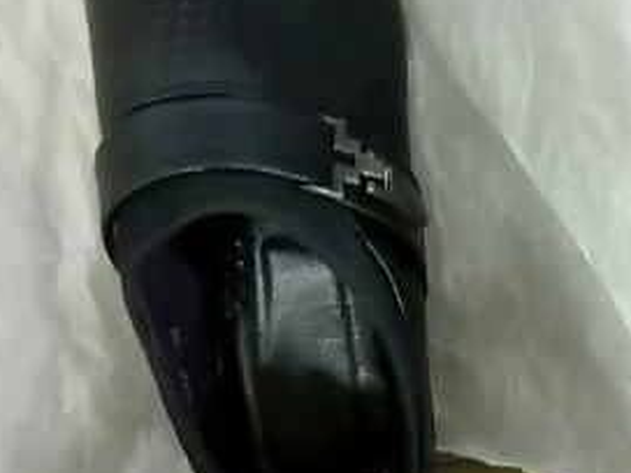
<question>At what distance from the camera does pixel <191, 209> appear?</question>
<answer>19.3 cm</answer>
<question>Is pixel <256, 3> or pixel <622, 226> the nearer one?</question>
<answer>pixel <622, 226></answer>
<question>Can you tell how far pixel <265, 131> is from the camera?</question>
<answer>20.1 cm</answer>
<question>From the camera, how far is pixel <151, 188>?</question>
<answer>19.7 cm</answer>
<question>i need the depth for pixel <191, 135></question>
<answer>19.9 cm</answer>
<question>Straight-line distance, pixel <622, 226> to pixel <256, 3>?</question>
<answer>11.0 cm</answer>
